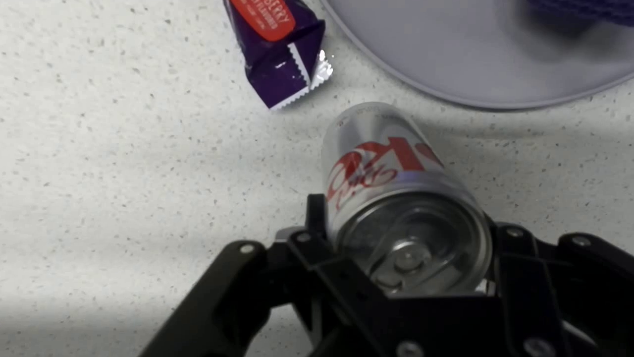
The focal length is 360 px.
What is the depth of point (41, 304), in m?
0.27
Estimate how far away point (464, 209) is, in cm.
12.7
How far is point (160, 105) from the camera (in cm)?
20.8
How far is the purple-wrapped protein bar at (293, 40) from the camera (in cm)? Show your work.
Real span: about 4.1 cm
Edge pixels: (243, 57), (324, 31)
Span in pixels = sqrt((324 - 243)^2 + (57 - 31)^2) = 85 px
Distance = focal length * real span / span in pixels = 360 * 4.1 / 85 = 17.4 cm
